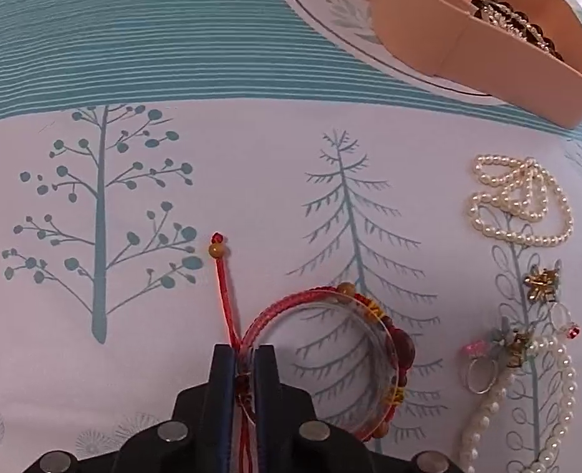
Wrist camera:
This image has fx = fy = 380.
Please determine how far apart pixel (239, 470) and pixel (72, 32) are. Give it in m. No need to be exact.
That's roughly 0.24 m.
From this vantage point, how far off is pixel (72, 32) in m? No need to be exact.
0.17 m.
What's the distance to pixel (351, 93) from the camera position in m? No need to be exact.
Roughly 0.18 m.
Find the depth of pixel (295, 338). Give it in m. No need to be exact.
About 0.14 m.
